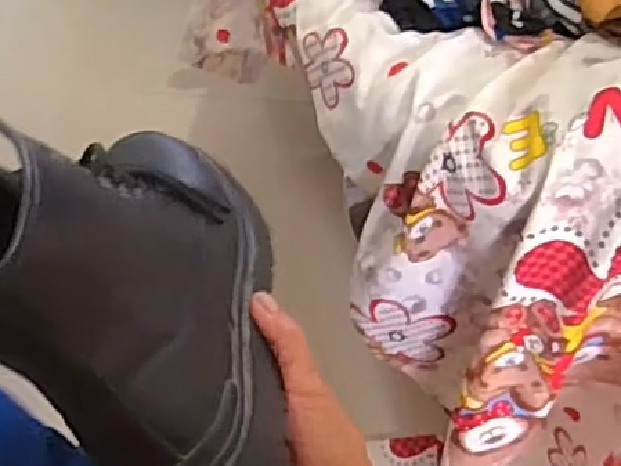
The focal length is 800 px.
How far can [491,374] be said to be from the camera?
0.722 meters

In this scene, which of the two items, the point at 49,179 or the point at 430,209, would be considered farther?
the point at 430,209

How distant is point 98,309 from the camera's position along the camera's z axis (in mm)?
321

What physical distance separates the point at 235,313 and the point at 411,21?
1.353ft

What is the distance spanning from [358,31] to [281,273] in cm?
53.1

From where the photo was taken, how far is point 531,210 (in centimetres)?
61.4

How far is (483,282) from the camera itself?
738 mm

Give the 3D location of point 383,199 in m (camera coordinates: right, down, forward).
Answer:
(0.067, -0.031, 0.743)

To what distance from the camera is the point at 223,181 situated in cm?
49.8

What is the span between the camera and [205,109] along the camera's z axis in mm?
1174

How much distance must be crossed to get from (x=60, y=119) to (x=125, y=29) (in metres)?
0.210

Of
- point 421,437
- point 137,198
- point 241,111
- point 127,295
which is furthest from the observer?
point 241,111

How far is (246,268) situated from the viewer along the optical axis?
1.482 feet

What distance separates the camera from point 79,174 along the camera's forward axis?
0.338m

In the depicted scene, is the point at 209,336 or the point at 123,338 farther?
the point at 209,336

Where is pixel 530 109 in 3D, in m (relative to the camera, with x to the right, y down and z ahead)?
(0.163, -0.092, 0.605)

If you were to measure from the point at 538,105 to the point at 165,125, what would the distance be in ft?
3.134

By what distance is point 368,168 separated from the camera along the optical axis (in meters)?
0.761

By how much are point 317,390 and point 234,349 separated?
49mm

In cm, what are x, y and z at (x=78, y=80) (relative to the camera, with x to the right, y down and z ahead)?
(-42.3, -27.7, 141.9)

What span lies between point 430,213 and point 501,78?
5.06 inches

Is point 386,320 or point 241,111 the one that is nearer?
point 386,320

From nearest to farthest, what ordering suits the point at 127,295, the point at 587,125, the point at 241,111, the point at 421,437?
the point at 127,295
the point at 587,125
the point at 421,437
the point at 241,111
